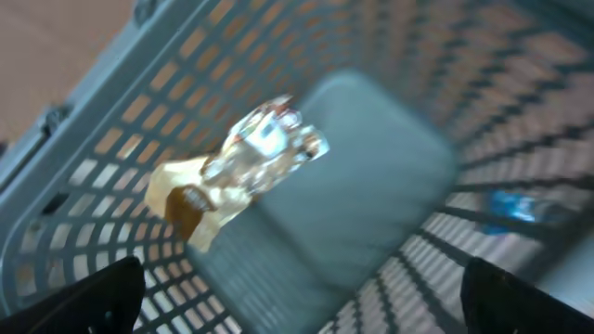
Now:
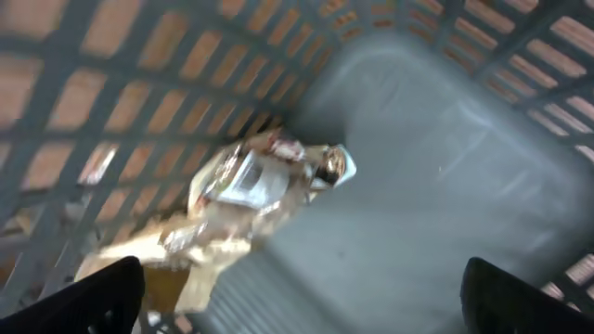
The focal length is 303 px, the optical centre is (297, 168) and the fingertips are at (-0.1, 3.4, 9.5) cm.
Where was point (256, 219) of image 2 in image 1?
[260, 172]
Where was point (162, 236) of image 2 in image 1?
[206, 161]
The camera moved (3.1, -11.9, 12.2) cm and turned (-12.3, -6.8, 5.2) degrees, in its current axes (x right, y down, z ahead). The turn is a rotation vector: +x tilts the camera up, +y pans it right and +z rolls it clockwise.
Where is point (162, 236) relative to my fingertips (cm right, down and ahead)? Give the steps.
Same point in image 1: (206, 161)
Lens distortion: small
Without the rotation = (206, 161) rotated by (12.3, 6.8, -5.2) degrees = (239, 102)
Parallax in y = 102 - 236 = -134 px
Pixels from centre = 102 - 168 = -66 px
Depth = (focal length * move down - pixels from centre * move ahead) / parallax = (303 * (-11.9) - (-66) * 12.2) / (-134) = (-3605.7 - (-805.2)) / (-134) = -2800.5 / (-134) = 20.9 cm
Right of the camera = (x - centre x) * depth / focal length = (162 - 297) * 20.9 / 303 = -9.3 cm
Down from the camera = (y - centre y) * depth / focal length = (236 - 168) * 20.9 / 303 = 4.7 cm
From the fingertips = (right, down, depth) - fingertips = (-9.3, 4.7, 20.9) - (-0.1, 3.4, 9.5) = (-9.2, 1.3, 11.4) cm
Would the fingertips close on that exact spot? no
